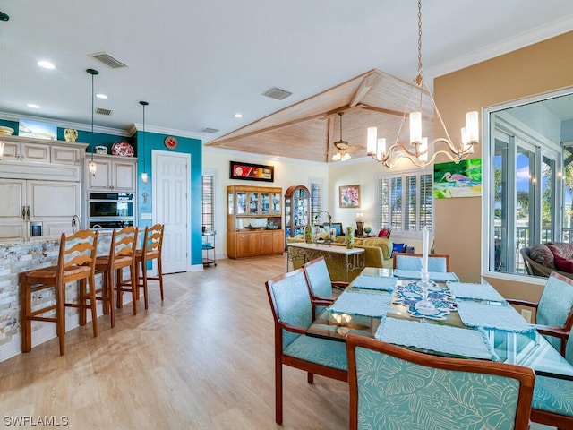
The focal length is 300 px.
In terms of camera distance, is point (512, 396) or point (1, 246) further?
point (1, 246)

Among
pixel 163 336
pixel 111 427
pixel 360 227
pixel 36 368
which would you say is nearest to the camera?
pixel 111 427

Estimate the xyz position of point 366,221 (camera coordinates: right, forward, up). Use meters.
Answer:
(2.43, 8.98, -0.20)

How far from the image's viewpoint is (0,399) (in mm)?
2033

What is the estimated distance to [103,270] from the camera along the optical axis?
11.2 ft

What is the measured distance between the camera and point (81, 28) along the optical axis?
2.59 meters

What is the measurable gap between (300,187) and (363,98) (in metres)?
4.84

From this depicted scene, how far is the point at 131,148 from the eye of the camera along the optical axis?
5543 millimetres

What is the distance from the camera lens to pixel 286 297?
72.3 inches

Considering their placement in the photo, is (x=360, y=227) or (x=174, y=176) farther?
(x=360, y=227)

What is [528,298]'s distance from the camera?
2777 millimetres

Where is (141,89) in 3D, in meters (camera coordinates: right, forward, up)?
(-1.91, 3.91, 1.66)

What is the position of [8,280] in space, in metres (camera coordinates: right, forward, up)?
(-2.44, 2.60, -0.58)

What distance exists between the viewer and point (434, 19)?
8.10 feet

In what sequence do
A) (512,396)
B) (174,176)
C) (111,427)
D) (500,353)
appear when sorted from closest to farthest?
(512,396)
(500,353)
(111,427)
(174,176)

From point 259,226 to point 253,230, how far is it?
0.42 metres

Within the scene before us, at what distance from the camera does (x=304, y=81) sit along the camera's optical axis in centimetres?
371

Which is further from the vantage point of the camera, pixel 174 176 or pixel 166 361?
pixel 174 176

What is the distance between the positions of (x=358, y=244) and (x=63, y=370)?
3.97 metres

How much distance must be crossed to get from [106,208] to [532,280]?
6.12 m

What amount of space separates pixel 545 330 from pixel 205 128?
5646mm

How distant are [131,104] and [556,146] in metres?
5.45

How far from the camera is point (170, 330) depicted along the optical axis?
321 centimetres
